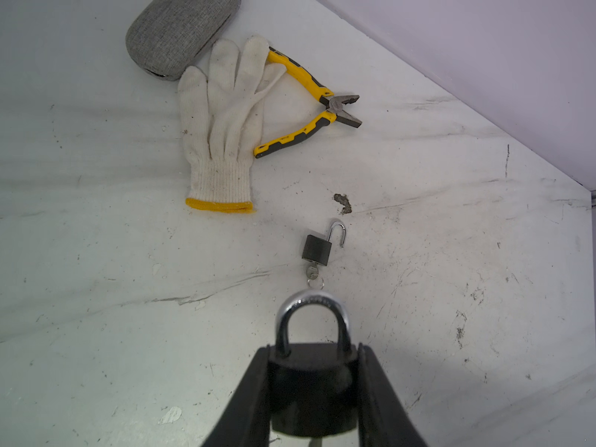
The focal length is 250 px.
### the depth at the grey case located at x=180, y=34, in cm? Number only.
27.8

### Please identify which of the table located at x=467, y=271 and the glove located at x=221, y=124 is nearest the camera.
glove

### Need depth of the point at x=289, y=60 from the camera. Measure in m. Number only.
0.329

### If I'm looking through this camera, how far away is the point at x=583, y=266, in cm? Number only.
47.3

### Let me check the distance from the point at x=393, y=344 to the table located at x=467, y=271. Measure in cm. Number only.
17.2

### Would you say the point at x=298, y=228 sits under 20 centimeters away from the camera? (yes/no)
no

